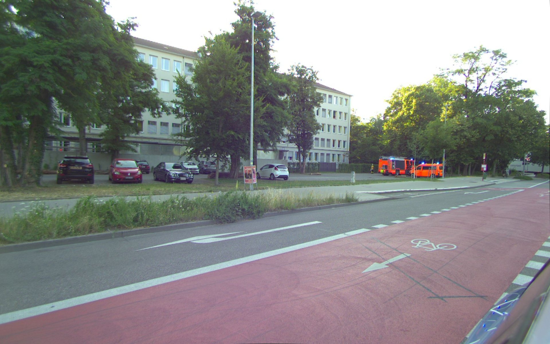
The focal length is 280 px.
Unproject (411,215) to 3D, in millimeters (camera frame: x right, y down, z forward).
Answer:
(4551, 1452, 9230)

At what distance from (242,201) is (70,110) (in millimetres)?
12521

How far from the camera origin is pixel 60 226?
6071 millimetres

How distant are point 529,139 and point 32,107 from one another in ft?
195

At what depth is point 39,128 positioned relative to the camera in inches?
518

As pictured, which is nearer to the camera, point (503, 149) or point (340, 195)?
point (340, 195)

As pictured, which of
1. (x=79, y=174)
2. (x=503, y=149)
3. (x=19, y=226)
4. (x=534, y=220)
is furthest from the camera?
(x=503, y=149)

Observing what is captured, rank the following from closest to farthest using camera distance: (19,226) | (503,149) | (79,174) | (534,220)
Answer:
1. (19,226)
2. (534,220)
3. (79,174)
4. (503,149)

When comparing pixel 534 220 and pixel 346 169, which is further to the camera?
pixel 346 169

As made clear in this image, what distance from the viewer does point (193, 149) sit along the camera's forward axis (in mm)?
16620

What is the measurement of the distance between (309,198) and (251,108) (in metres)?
5.77

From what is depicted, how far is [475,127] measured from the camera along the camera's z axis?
4763cm

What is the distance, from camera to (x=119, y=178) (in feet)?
58.8

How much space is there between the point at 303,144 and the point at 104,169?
2685 cm

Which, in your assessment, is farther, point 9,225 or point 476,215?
point 476,215

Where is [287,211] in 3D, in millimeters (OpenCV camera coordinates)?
(536, 1381, 9589)

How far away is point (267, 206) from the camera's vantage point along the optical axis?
9.33 meters

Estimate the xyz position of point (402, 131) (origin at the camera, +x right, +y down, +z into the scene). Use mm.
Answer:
(28259, -7723, 61377)

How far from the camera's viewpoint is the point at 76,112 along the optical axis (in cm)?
1470

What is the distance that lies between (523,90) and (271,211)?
5570 centimetres

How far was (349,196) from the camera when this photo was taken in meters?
12.2

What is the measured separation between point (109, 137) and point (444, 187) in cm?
3065

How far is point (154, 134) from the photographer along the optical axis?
1719 inches
